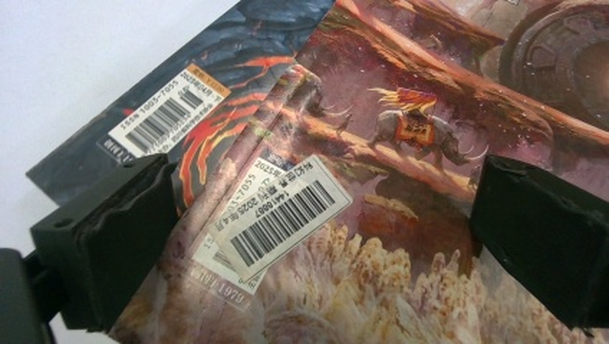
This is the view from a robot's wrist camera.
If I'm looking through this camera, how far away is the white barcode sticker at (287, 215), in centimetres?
9 cm
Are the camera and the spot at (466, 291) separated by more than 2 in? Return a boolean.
true
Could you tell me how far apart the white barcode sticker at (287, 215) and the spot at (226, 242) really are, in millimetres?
18 mm
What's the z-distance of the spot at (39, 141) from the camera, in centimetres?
13 cm
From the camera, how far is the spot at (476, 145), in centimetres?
10 cm
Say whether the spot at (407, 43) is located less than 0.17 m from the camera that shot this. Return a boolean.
true
